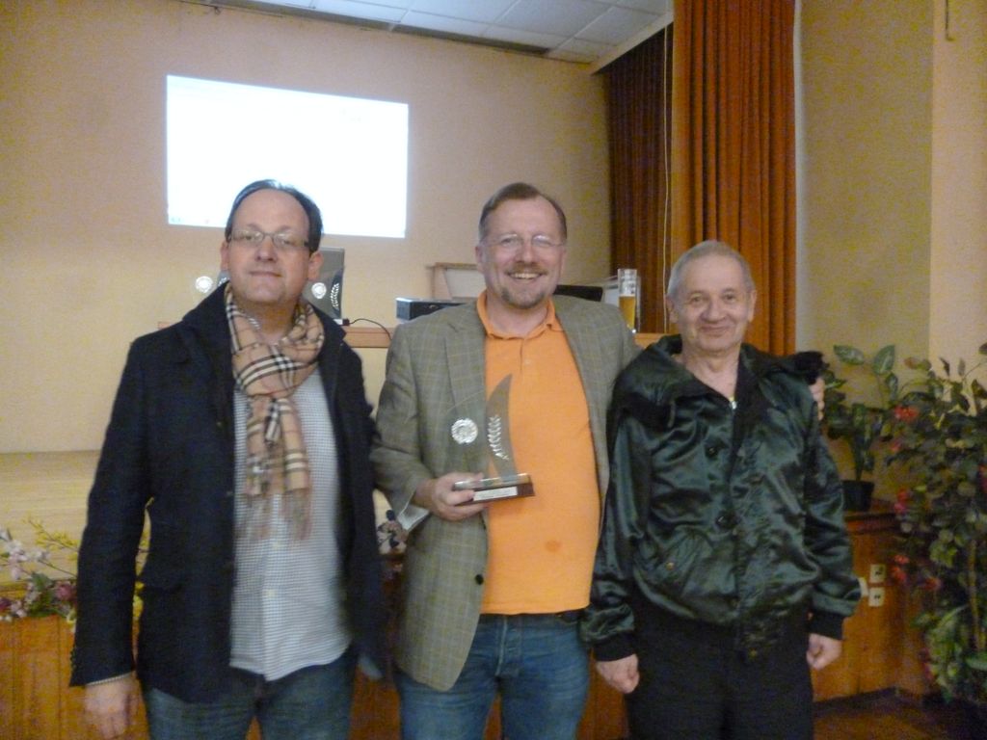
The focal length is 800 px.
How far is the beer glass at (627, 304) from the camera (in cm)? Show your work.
Edges: (631, 268), (633, 333)
Actual size ≈ 24.2 cm
Apparent size = √((633 − 631)² + (333 − 268)²) = 65 px
Distance from the camera = focal length × actual size / apparent size = 800 × 24.2 / 65 = 297.8 cm
